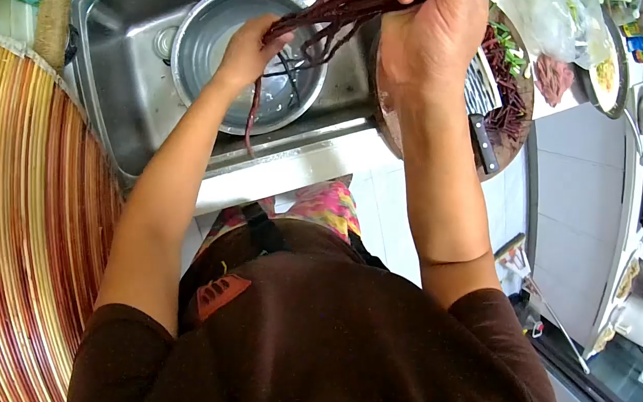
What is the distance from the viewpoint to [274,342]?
0.256 metres

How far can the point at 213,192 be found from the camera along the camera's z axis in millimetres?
512

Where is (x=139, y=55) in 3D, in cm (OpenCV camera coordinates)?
(-41.5, -32.6, 57.8)

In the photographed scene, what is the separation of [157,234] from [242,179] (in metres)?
0.237

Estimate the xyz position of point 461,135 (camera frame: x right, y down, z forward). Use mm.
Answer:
(111, -49, 229)

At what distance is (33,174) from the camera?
0.258m

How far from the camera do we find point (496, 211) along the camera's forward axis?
5.464ft

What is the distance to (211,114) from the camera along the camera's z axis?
0.376 meters

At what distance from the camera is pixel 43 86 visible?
0.261m

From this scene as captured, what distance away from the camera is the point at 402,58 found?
0.199m

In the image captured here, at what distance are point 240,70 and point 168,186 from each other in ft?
0.603

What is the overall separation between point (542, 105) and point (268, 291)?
739 mm

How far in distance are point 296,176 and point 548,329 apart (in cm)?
192.6

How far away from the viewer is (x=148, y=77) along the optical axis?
60.7 cm

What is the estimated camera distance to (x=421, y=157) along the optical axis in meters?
0.257

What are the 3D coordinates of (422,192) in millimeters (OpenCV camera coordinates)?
(95, -7, 288)
